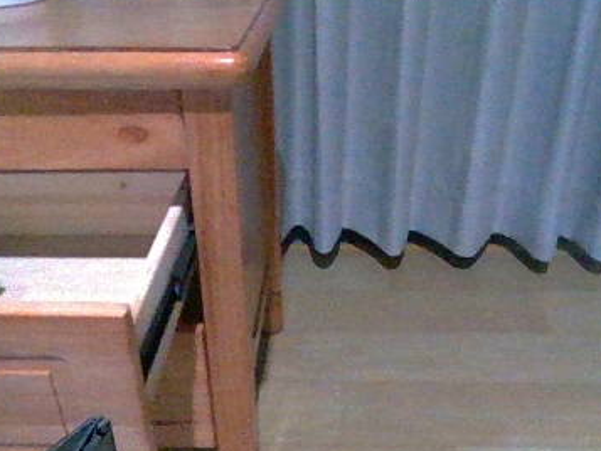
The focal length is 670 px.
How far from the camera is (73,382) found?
0.390 m

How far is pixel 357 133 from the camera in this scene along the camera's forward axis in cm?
115.6

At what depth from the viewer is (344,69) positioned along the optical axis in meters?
1.099

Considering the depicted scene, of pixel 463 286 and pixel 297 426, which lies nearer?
pixel 297 426

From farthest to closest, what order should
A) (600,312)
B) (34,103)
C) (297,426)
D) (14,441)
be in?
(600,312), (297,426), (34,103), (14,441)

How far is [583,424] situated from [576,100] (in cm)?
52.5

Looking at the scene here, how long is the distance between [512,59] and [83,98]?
2.544 feet

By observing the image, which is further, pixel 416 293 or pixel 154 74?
pixel 416 293

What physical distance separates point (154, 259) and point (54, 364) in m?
0.109

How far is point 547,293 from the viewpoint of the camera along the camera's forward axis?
3.770ft

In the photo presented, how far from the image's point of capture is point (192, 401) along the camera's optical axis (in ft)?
2.091

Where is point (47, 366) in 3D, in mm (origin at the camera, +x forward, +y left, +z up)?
(386, 146, -81)

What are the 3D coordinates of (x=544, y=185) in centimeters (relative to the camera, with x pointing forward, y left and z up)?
(116.6, -42.7, 6.8)

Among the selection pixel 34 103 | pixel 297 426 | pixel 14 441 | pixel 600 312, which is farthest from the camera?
pixel 600 312

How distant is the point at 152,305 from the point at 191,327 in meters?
0.158

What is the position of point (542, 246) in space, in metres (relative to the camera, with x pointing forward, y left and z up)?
(1.207, -0.442, -0.039)

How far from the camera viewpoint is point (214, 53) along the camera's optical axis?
49.1cm

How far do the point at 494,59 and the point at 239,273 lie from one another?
0.674 metres

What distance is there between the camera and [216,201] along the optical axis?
1.780 feet

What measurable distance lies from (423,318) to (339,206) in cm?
26.1

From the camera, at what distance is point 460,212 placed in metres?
1.194

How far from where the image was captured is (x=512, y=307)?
1.113 m

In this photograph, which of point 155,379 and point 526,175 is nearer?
point 155,379
